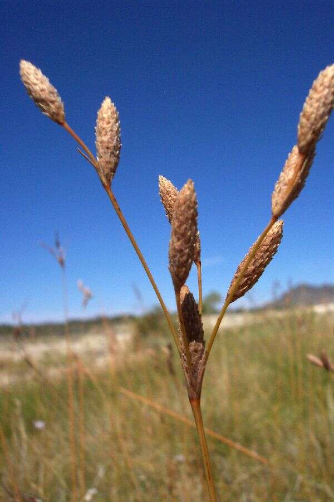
measured distance the point at [196, 380] to the thin green stem at pixel [236, 285]:
13mm
measured depth of the slender stalk at pixel [126, 229]:
75mm
depth at the thin green stem at pixel [236, 285]:
78mm
camera-to-point at [196, 380] distance:
78mm
the point at [329, 81] distance from viewpoint:
71mm
